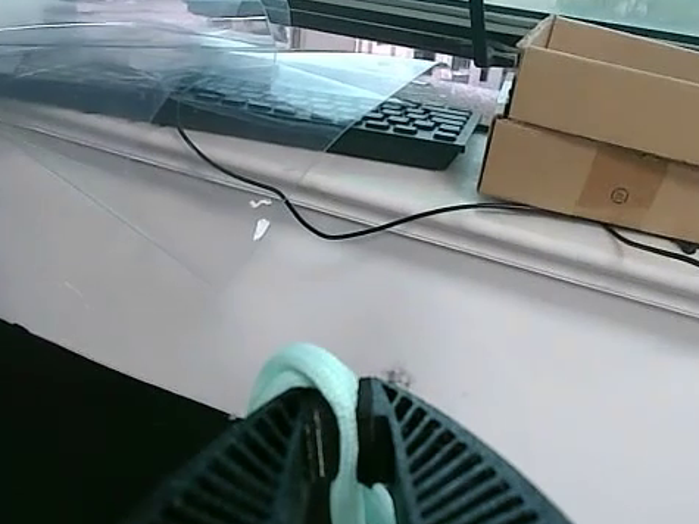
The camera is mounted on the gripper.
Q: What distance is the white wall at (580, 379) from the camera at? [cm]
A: 45.1 cm.
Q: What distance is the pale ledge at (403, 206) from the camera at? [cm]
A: 43.8 cm.
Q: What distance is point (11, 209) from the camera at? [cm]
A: 69.7 cm.
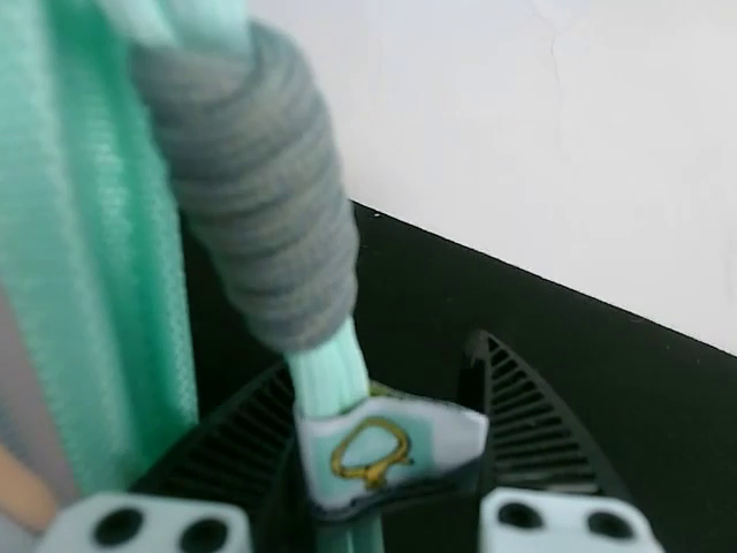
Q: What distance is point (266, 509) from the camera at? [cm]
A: 8.4 cm.
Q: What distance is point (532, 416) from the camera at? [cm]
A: 10.3 cm.
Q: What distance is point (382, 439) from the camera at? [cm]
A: 9.7 cm.
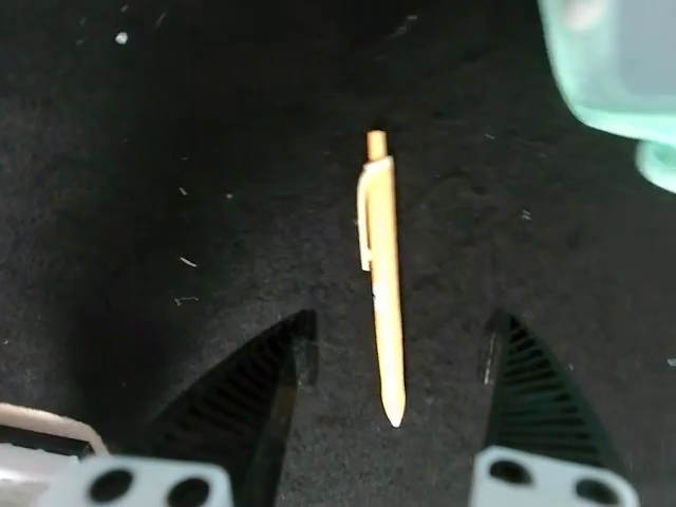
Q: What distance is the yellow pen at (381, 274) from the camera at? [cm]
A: 21.6 cm.
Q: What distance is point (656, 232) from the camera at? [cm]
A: 22.7 cm.
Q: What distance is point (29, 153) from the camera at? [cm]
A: 18.8 cm.
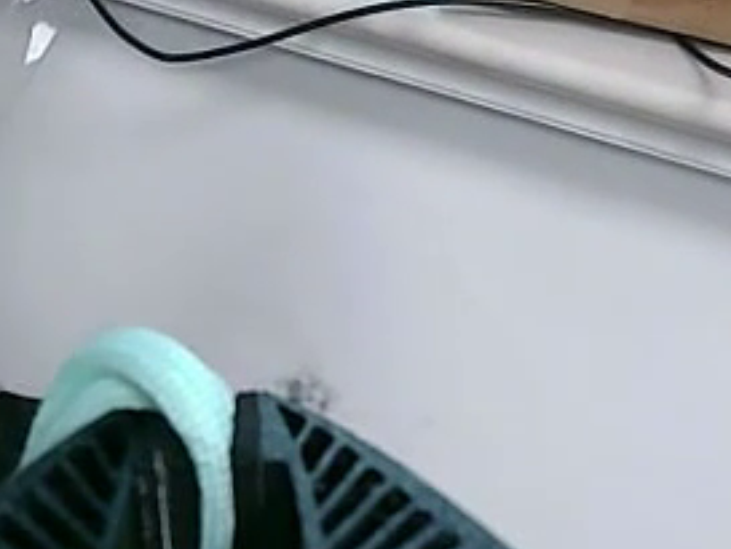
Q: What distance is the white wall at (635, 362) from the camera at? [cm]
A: 47.7 cm.
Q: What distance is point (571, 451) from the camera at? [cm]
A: 51.1 cm.
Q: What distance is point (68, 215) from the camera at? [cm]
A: 55.0 cm.
